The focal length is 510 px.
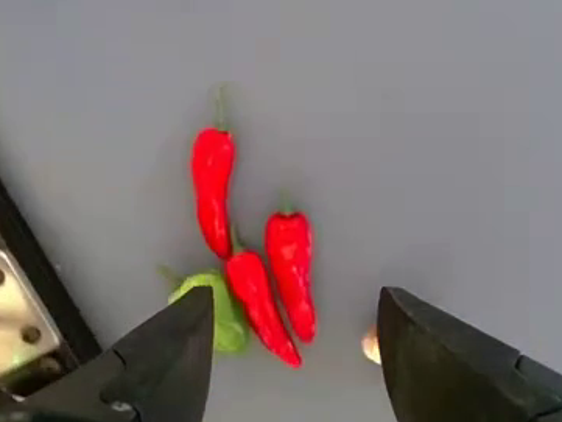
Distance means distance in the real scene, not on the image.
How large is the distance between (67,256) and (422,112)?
0.18 m

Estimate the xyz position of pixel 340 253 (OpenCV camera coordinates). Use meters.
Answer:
(0.026, 0.019, 0.228)

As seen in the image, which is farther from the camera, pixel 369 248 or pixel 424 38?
pixel 369 248

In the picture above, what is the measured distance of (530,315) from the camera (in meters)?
0.23

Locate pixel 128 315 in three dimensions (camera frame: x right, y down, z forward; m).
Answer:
(-0.076, 0.052, 0.244)

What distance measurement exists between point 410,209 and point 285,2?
10.0 cm

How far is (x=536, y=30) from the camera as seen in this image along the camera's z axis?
0.20 meters

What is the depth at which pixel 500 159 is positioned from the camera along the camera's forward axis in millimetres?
213

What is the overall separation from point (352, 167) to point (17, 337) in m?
0.17

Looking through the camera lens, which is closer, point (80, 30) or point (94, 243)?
point (80, 30)

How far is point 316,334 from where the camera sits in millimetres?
237

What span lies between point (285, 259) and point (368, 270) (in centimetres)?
4.0

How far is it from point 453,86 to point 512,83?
0.02 metres

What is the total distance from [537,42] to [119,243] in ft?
0.64

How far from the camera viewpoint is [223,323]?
222 millimetres

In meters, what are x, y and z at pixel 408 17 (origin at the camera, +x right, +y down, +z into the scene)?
(0.049, -0.075, 0.204)

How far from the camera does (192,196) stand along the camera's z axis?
228 millimetres

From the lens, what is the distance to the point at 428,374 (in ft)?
0.28

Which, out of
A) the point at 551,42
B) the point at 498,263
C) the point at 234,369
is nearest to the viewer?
the point at 551,42

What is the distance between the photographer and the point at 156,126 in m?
0.22

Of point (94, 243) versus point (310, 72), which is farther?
point (94, 243)

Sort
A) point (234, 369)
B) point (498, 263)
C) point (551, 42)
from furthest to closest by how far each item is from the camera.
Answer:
point (234, 369) → point (498, 263) → point (551, 42)

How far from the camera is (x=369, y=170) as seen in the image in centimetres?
21.8
